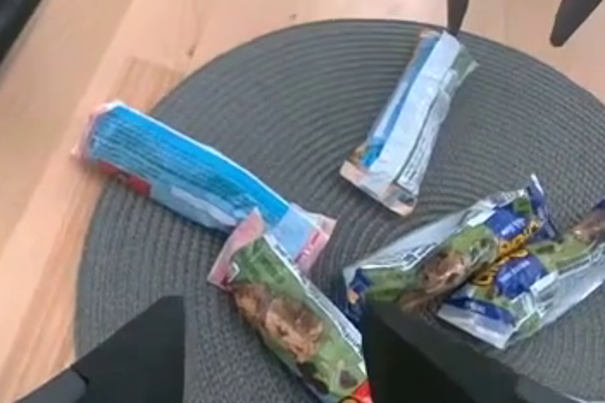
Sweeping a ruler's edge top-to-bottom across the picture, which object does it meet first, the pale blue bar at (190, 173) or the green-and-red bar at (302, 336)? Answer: the pale blue bar
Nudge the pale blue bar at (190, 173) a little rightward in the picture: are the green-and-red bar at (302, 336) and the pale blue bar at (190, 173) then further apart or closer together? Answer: closer together
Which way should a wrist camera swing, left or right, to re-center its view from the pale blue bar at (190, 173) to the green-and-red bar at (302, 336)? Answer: right
